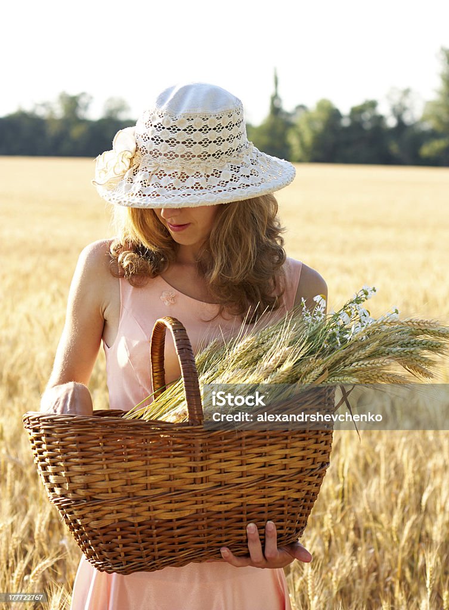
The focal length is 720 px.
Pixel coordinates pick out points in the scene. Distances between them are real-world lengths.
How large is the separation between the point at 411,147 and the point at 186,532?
57.1 m

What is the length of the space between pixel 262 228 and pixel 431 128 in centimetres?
5903

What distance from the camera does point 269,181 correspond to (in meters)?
1.69

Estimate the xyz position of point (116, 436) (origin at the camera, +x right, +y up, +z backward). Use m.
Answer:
(-0.18, -0.22, -1.20)

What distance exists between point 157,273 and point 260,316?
27 centimetres

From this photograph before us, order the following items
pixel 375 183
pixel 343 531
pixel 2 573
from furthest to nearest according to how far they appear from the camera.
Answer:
1. pixel 375 183
2. pixel 343 531
3. pixel 2 573

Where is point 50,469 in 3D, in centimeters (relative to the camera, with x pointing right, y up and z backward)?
(-31, -29, -128)

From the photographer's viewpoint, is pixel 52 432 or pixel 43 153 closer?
pixel 52 432

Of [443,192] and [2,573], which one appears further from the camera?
[443,192]

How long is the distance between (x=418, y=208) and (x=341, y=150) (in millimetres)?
40589

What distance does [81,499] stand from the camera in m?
1.26

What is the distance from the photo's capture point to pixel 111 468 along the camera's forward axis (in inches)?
47.9

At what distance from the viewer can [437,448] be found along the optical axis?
3.12m

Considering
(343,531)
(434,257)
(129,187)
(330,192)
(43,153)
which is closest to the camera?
(129,187)

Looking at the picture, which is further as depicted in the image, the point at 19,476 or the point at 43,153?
the point at 43,153

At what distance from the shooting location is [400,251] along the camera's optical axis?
10.1 meters

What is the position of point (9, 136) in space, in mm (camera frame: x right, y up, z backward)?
(-16900, 13225, -56438)

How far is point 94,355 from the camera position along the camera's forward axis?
1746 millimetres

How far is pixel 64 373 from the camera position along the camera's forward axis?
5.55ft

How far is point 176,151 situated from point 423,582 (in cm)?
167

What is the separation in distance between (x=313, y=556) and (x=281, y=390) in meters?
1.26

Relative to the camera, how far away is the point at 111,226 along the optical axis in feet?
6.56

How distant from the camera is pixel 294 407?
1.23m
